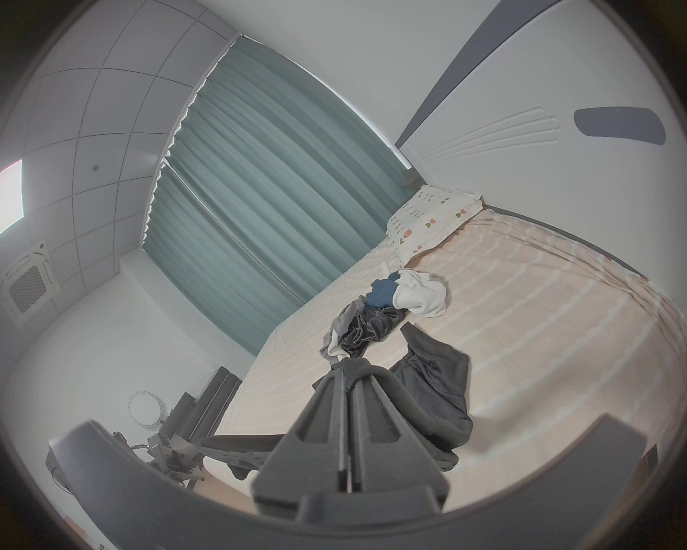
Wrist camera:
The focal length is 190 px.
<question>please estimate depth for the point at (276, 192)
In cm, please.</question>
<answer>161.3 cm</answer>
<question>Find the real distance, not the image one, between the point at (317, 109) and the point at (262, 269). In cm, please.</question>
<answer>170.6 cm</answer>
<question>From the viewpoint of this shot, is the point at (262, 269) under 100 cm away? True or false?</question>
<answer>false</answer>
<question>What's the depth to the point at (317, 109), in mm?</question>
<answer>1238 mm</answer>
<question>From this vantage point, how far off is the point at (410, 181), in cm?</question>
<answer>128.9 cm</answer>
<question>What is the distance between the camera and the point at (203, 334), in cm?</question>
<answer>240.3 cm</answer>
